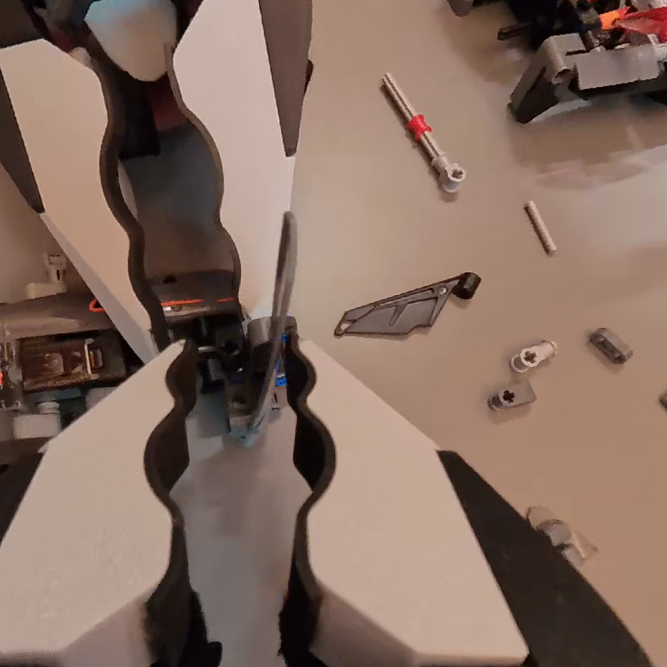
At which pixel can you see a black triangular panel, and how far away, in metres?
[399, 309], 0.219 metres

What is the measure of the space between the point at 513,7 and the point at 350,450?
269 mm

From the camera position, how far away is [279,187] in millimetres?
156

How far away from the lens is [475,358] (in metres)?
0.221

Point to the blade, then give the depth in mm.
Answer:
(281, 282), 164 mm

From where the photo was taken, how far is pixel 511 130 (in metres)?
0.265

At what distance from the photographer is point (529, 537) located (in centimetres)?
8.1

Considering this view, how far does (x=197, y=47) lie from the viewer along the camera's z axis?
14.4 cm

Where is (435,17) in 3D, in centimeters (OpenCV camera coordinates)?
(4.2, -14.5, 28.5)

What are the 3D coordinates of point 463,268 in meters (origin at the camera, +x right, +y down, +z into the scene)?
(0.048, -0.024, 0.235)

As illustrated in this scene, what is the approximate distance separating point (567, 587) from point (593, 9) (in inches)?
10.05

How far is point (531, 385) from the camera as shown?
0.220 m

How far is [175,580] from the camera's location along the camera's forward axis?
65 millimetres

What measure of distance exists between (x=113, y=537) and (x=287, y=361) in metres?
0.073

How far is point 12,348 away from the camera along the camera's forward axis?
0.518ft
